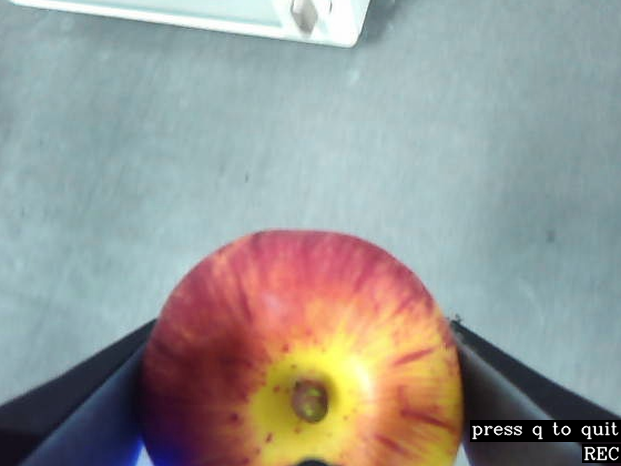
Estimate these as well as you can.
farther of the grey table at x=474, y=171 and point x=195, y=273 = The grey table at x=474, y=171.
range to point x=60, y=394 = 3.5 inches.
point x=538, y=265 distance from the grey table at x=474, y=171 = 3.4 inches.
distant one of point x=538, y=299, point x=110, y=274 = Point x=110, y=274.
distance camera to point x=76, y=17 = 20.4 inches.
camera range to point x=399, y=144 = 16.5 inches.
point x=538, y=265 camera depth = 14.7 inches.
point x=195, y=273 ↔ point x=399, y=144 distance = 13.3 inches.
